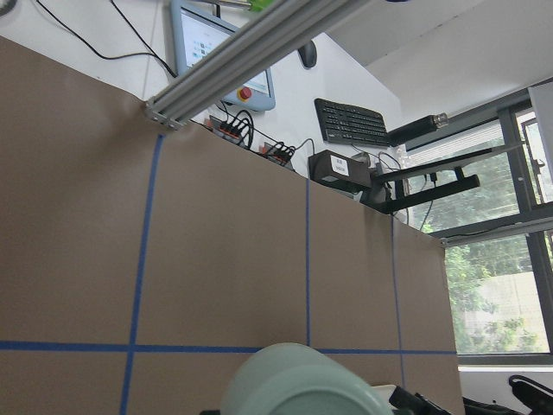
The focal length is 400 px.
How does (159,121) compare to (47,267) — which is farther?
(159,121)

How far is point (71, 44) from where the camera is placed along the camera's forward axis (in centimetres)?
72.9

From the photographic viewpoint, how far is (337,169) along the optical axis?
1.161 metres

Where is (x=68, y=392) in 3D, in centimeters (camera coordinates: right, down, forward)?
(-26.1, 23.0, 50.2)

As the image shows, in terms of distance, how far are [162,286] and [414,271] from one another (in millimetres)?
903

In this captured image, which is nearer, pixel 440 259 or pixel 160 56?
pixel 160 56

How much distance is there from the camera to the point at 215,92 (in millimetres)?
616

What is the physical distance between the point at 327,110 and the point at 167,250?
0.850 meters

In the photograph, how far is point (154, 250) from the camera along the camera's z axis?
63.7 centimetres

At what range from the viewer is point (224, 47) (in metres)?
0.536

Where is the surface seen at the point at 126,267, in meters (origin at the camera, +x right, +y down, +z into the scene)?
(-0.223, 0.087, 0.597)

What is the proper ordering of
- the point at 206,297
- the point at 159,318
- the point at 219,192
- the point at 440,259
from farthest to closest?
the point at 440,259 > the point at 219,192 > the point at 206,297 > the point at 159,318

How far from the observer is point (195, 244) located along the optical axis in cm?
69.7

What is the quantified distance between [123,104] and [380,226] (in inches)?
31.74

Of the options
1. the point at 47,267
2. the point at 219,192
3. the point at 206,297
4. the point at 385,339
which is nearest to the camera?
the point at 47,267

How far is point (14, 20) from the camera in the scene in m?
0.666

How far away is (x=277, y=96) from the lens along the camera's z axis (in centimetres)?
115.1

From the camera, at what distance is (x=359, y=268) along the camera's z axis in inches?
41.67

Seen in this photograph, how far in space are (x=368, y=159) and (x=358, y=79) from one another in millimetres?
422

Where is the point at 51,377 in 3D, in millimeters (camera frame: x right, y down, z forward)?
(-277, 207, 492)

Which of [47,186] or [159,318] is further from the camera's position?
[159,318]

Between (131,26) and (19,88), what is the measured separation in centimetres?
36.5

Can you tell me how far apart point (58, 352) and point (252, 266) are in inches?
14.43
